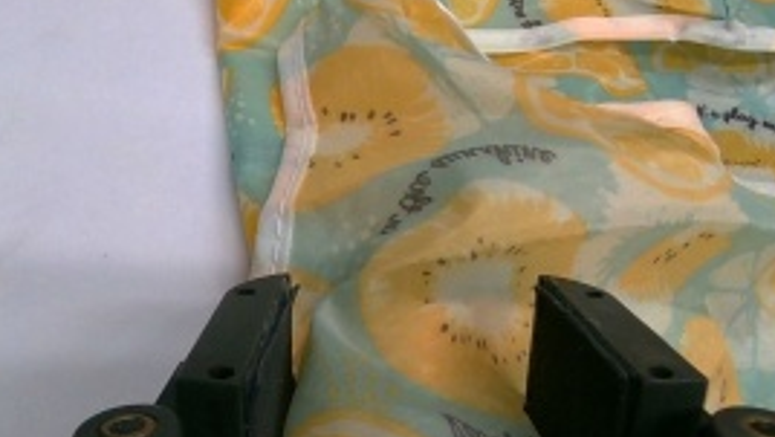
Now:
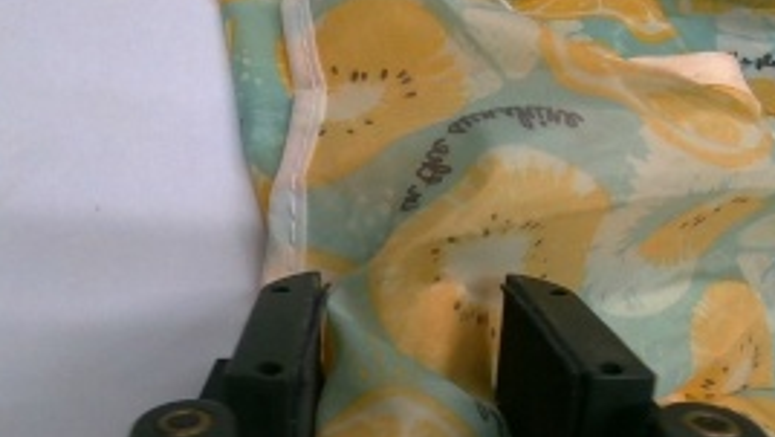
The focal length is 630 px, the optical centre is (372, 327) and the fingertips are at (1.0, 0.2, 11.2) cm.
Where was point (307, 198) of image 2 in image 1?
[294, 223]
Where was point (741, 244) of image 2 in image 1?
[714, 284]
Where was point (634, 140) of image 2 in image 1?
[605, 175]
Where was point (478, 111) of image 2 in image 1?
[459, 149]
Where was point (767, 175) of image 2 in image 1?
[728, 210]
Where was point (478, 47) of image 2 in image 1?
[459, 92]
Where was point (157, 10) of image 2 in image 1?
[164, 68]
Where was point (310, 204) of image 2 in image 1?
[296, 228]
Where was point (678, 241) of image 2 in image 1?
[653, 276]
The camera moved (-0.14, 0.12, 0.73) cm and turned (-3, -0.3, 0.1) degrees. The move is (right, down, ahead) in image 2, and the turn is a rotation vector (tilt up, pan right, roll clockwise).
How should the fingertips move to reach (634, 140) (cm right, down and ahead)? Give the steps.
Same point in image 1: (605, 175)
Lens distortion: small
Corrected for the turn = (605, 175) rotated by (3, 0.3, -0.1) degrees = (612, 139)
Disparity in x = 612 - 634 = -22 px
Pixels from centre = 612 - 372 = 240 px
Depth = (focal length × move right - pixels from centre × move ahead) / disparity = (630 × (-0.14) - 240 × 0.73) / (-22) = (-88.2 - 175.2) / (-22) = -263.4 / (-22) = 12.0 cm
Right of the camera = (x - centre x) × depth / focal length = (634 - 372) × 12.0 / 630 = 5.0 cm
Down from the camera = (y - centre y) × depth / focal length = (140 - 327) × 12.0 / 630 = -3.6 cm
Offset = (right, down, depth) - fingertips = (5.0, -3.6, 12.0) - (1.0, 0.2, 11.2) = (4.0, -3.8, 0.8) cm
Between the fingers? no
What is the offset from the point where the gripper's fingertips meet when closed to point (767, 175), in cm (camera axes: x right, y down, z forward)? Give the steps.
Same point in image 1: (728, 210)
Lens distortion: small
Corrected for the turn = (728, 210) rotated by (3, 0.3, -0.1) degrees = (736, 174)
Disparity in x = 736 - 767 = -31 px
Pixels from centre = 736 - 372 = 364 px
Depth = (focal length × move right - pixels from centre × move ahead) / disparity = (630 × (-0.14) - 364 × 0.73) / (-31) = (-88.2 - 265.72) / (-31) = -353.92 / (-31) = 11.4 cm
Right of the camera = (x - centre x) × depth / focal length = (767 - 372) × 11.4 / 630 = 7.1 cm
Down from the camera = (y - centre y) × depth / focal length = (175 - 327) × 11.4 / 630 = -2.8 cm
Offset = (right, down, depth) - fingertips = (7.1, -2.8, 11.4) - (1.0, 0.2, 11.2) = (6.1, -3.0, 0.2) cm
Between the fingers? no
